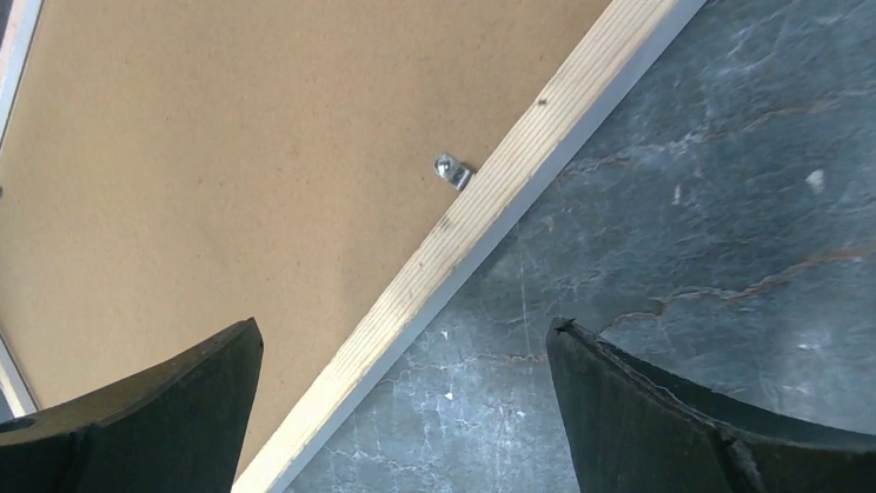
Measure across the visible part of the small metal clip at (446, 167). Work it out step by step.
Actual size ≈ 1.5 cm
Opposite edges: (435, 159), (467, 182)
Apparent size = √((467 - 435)² + (182 - 159)²) = 39 px
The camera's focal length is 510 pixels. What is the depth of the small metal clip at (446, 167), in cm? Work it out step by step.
Distance = focal length × actual size / apparent size = 510 × 1.5 / 39 = 19.6 cm
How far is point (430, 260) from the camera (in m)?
0.191
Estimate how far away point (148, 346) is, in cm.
29.1
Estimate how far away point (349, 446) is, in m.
0.225
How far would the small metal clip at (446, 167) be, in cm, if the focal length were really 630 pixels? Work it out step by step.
Distance = focal length × actual size / apparent size = 630 × 1.5 / 39 = 24.2 cm
